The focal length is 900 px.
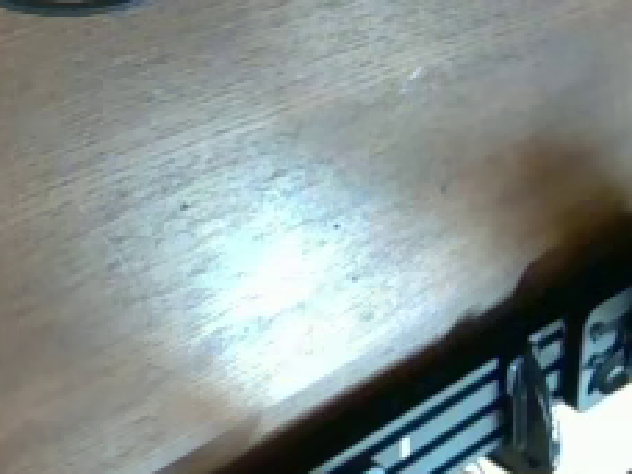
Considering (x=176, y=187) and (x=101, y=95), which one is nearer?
(x=101, y=95)

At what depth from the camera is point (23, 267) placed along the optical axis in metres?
0.28

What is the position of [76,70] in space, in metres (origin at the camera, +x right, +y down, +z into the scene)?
(-0.074, -0.051, 0.268)

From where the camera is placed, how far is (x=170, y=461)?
0.36 meters

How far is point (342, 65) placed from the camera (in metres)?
0.34

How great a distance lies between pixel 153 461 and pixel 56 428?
0.05 m

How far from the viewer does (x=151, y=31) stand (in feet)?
0.92

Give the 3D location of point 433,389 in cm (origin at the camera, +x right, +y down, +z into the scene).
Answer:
(5.3, 7.0, 42.9)

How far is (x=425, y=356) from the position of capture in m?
0.44

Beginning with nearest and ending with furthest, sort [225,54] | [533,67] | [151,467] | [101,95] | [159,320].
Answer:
[101,95] → [225,54] → [159,320] → [151,467] → [533,67]

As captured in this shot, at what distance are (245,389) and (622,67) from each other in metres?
0.24

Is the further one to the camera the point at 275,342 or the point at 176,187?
the point at 275,342

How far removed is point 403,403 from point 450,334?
0.04 metres

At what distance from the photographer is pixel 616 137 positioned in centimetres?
47.3

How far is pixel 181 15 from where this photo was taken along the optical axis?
11.22 inches

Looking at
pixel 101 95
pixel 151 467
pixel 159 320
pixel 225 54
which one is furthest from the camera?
pixel 151 467

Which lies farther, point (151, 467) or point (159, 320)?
point (151, 467)

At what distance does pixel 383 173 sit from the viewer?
0.37 meters

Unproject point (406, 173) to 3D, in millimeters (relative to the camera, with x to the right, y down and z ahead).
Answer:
(36, -27, 382)

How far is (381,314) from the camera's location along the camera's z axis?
40.7 centimetres

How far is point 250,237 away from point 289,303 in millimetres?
41

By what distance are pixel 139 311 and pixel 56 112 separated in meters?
0.08

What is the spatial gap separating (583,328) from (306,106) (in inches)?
8.29
